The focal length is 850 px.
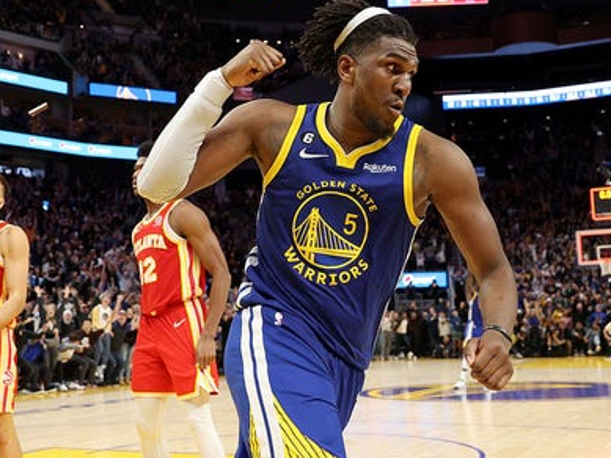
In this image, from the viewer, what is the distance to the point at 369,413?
10519mm

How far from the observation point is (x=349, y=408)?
9.42 ft

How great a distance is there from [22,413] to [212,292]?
780 cm

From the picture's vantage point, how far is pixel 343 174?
2.75 m

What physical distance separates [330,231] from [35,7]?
32073 mm

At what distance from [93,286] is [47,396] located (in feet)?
25.5

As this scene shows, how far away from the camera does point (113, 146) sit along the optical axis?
31.6m

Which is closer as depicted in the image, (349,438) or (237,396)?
(237,396)

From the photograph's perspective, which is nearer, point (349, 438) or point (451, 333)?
point (349, 438)

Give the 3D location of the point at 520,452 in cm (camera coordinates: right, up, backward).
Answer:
(182, -189, -709)

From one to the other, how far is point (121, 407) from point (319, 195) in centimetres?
1046

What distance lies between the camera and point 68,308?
16468mm

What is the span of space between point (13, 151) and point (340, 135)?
97.3ft

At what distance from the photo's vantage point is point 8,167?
31.1 meters

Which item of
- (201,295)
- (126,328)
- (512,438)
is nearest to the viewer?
(201,295)

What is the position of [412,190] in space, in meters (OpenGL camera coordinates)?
(0.35, 0.13, -2.76)

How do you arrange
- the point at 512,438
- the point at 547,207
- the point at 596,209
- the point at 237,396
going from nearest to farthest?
the point at 237,396
the point at 512,438
the point at 596,209
the point at 547,207

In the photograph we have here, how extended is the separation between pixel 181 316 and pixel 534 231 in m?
26.8

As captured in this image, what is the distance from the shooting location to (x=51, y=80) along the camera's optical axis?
97.8 feet

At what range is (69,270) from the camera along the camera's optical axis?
911 inches

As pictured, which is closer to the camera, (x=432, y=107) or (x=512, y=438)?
(x=512, y=438)

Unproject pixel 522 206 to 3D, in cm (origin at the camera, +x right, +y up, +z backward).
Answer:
(834, 88, -3240)

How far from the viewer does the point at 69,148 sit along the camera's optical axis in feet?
100.0
